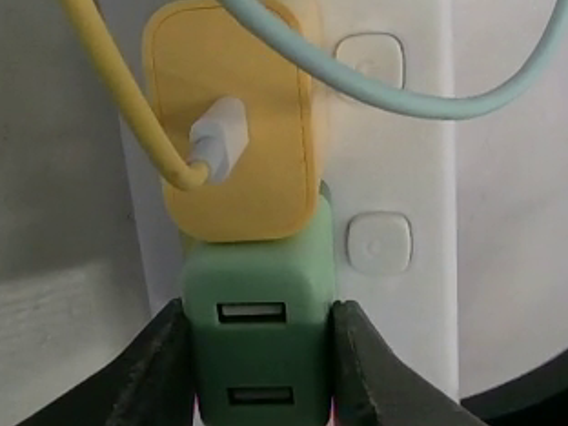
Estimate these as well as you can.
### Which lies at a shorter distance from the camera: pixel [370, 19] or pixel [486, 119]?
That would be pixel [370, 19].

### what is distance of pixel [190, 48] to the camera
The depth is 11.7 centimeters.

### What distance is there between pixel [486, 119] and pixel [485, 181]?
Roughly 3.1 centimeters in a straight line.

